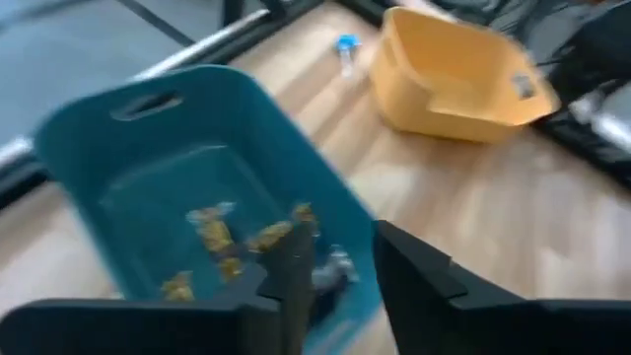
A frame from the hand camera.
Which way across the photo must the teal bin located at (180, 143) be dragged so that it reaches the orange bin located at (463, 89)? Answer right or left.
right
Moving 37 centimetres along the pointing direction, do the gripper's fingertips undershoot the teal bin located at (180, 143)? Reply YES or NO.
NO
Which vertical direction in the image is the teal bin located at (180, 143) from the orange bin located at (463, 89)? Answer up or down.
down
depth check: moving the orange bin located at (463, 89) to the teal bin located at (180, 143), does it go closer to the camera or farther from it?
closer
